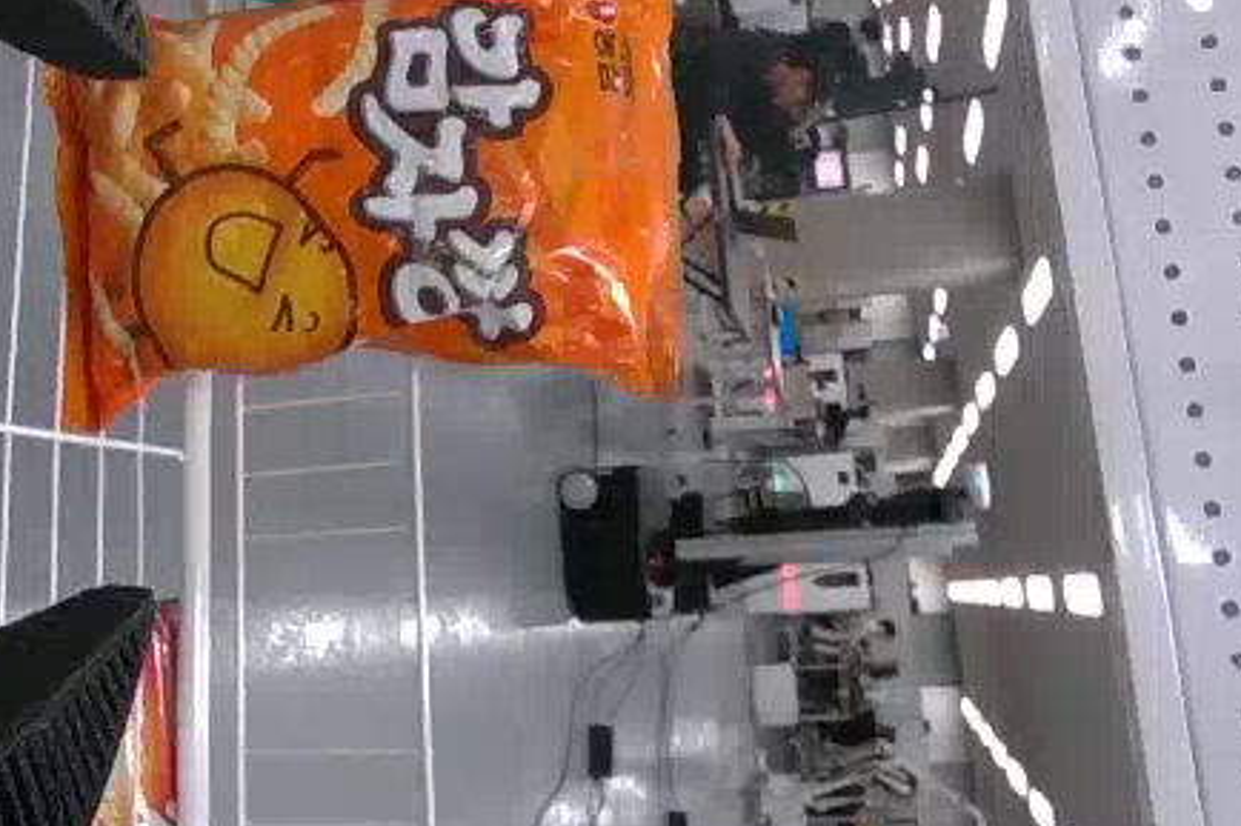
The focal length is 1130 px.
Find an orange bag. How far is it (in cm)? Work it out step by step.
Pixel: (430, 170)
Edge pixels: (60, 208), (676, 171)
Size in the image = sqrt((676 - 60)**2 + (208 - 171)**2) = 617 px
True size ~ 22.0 cm
Depth = focal length * true size / size in the image = 1130 * 22.0 / 617 = 40.3 cm
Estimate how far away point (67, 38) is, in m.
0.150
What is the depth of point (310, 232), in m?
0.385
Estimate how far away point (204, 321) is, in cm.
38.3
